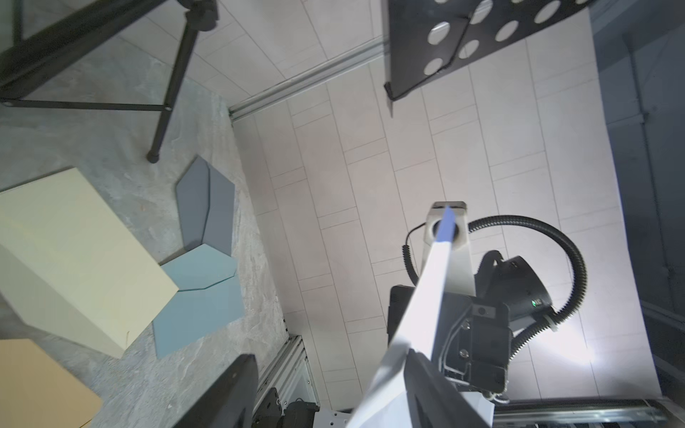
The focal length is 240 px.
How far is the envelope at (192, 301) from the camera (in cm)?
44.8
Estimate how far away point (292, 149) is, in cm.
75.2
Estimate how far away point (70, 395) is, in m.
0.273
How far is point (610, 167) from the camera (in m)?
0.587
